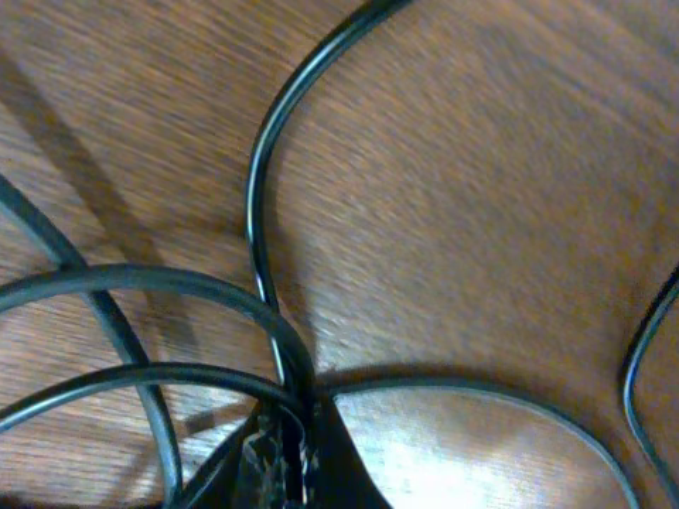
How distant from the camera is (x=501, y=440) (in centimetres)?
12.6

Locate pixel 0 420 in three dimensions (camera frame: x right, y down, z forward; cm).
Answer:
(-6.6, 3.2, 8.4)

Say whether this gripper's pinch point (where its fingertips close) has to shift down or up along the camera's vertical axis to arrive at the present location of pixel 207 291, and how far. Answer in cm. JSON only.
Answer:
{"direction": "up", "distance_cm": 2.7}

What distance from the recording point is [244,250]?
89 millimetres

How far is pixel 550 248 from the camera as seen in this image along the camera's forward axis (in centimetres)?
10.9

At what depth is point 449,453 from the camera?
0.12 m

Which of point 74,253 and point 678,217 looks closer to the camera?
point 74,253

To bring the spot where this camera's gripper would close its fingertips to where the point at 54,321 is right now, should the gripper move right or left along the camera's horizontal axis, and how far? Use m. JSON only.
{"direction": "left", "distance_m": 0.046}

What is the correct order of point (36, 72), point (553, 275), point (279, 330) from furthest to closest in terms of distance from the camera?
point (553, 275) > point (279, 330) > point (36, 72)

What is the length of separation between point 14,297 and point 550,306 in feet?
0.38

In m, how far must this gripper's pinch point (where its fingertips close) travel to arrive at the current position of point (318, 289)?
0.03

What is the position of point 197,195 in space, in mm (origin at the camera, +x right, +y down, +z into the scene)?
(-26, -11, 83)

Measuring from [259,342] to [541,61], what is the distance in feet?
0.26

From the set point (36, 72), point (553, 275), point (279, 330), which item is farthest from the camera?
point (553, 275)

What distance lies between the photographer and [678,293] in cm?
12.4

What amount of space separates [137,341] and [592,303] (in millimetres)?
107

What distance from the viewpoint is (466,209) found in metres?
0.10

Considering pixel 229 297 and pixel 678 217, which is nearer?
pixel 229 297

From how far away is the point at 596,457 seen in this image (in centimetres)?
14.0

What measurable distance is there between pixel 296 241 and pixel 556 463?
0.344ft

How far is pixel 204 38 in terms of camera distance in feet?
0.25

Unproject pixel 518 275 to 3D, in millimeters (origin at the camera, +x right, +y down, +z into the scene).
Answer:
(41, 5, 109)

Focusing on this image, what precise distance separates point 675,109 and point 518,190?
40 millimetres

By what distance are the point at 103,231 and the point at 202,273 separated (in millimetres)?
19

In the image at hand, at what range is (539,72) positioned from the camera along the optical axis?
0.308 ft

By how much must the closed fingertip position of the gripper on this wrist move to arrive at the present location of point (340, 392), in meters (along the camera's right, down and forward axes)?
(0.008, -0.002, 0.010)

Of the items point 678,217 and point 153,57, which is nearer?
point 153,57
